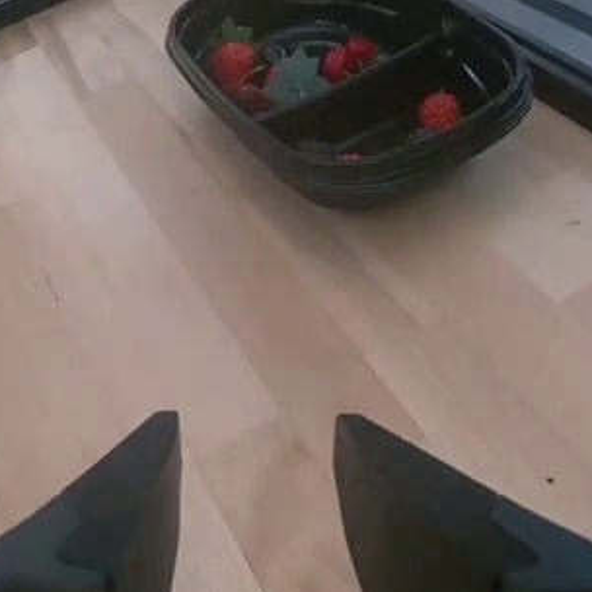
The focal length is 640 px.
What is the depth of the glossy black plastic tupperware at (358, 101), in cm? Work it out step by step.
Real size ≈ 17.4 cm
Edges: (205, 101), (530, 101)
Size in the image = 530 - 205 = 325 px
Distance from the camera = focal length × real size / size in the image = 640 × 17.4 / 325 = 34.3 cm
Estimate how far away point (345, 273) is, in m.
0.33
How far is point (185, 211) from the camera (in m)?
0.39
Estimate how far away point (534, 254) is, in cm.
31.7
